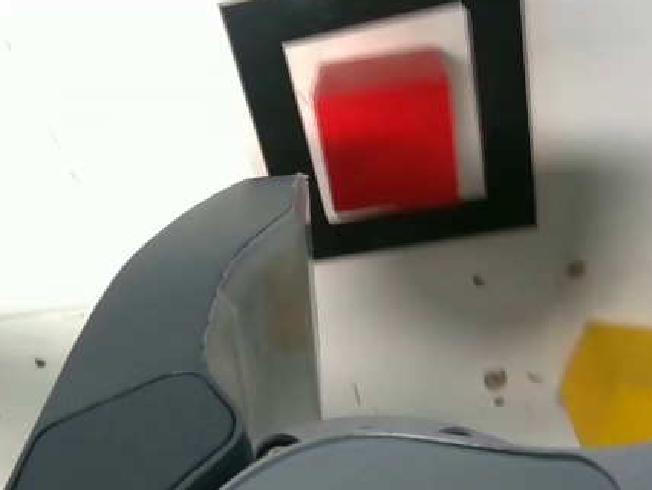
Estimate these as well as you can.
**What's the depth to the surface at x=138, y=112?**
0.219 meters

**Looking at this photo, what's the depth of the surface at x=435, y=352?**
0.271 meters

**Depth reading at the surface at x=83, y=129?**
0.224 meters

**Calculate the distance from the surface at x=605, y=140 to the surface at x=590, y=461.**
0.184 meters

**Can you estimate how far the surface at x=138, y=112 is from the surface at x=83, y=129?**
0.024 meters

